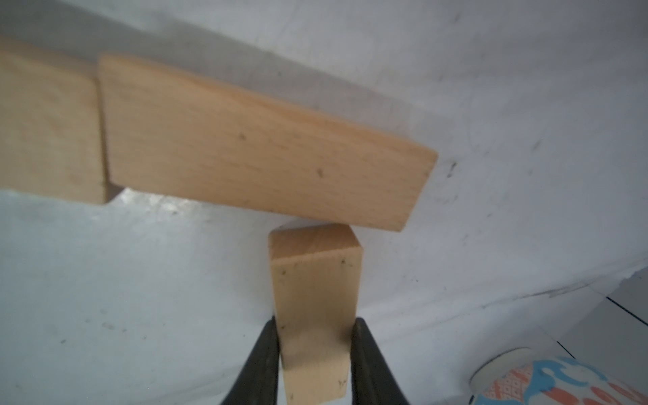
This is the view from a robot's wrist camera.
What lateral correction lines the TCP up with the plain wood block located at (52, 162)? Tell me briefly. Answer: Just about 0.053 meters to the left.
How far is it from the fingertips to the plain wooden block located at (316, 256)? Answer in a sentence. Answer: The fingertips are 0.043 meters from the plain wooden block located at (316, 256).
